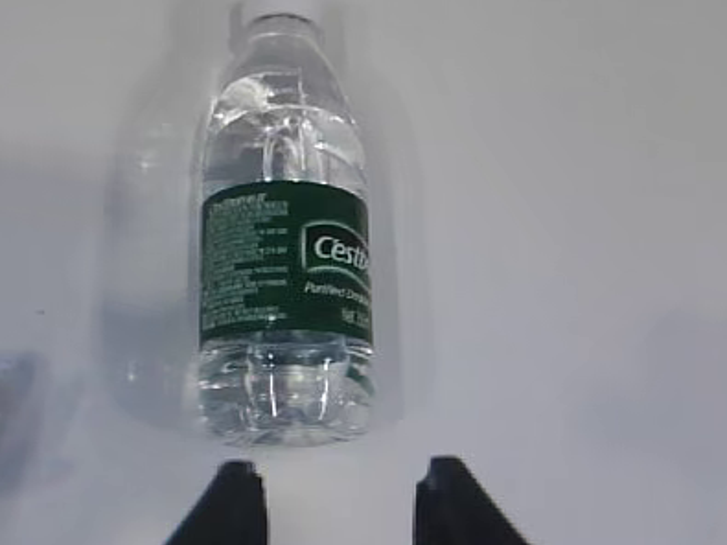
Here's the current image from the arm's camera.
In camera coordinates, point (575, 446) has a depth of 355 mm.
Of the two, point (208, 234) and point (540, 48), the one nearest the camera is point (208, 234).
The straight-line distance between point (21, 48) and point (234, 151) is 112 mm.
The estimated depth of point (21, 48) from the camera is 365 mm.
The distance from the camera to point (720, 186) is 410 mm.
